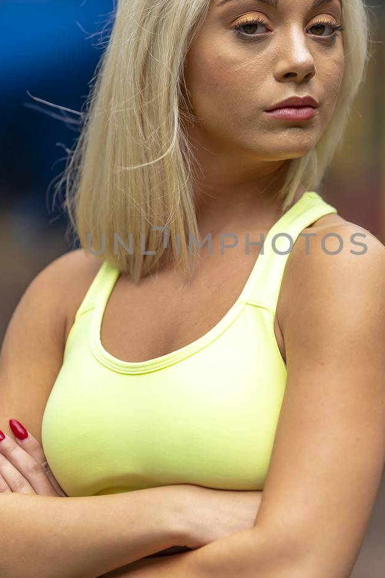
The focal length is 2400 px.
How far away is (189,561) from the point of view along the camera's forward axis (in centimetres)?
327

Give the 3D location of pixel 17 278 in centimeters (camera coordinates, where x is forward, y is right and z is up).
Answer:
(2903, -212, 12)

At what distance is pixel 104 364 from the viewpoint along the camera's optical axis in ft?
11.8

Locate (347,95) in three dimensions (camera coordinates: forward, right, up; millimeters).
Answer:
(4058, 263, 328)

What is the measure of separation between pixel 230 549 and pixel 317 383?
25 centimetres

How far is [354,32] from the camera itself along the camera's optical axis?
3911mm

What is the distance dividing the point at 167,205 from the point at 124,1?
33cm

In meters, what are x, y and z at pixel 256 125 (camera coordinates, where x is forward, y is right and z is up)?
(3.59, 0.10, 0.25)

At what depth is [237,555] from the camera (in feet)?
10.5

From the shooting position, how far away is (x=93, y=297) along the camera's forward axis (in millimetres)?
3929

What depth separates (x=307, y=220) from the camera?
11.9 ft

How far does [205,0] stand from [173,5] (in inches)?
2.1

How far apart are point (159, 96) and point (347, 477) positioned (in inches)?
30.3

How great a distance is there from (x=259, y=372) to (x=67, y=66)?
12.1 m

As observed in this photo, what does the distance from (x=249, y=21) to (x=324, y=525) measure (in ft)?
2.64

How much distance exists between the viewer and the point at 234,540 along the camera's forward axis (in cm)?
321

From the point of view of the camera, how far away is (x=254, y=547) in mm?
3181

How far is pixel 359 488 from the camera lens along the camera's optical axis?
10.6 feet
